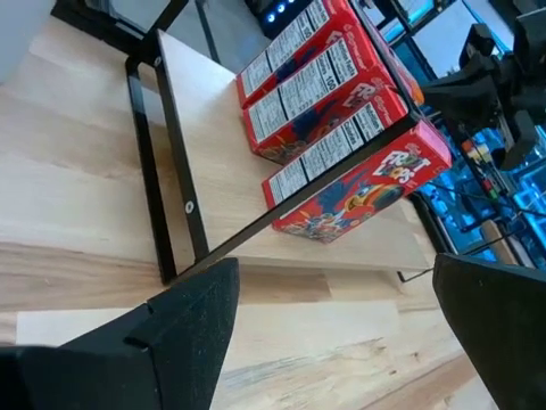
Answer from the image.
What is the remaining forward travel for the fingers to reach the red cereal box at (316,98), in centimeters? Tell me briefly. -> Around 17.3 centimeters to go.
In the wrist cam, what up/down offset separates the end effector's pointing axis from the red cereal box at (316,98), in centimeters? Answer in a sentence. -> Moving 3.9 centimeters up aligns it.
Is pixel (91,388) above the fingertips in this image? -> No.
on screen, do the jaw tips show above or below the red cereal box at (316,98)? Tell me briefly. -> In the camera image, the jaw tips are below the red cereal box at (316,98).
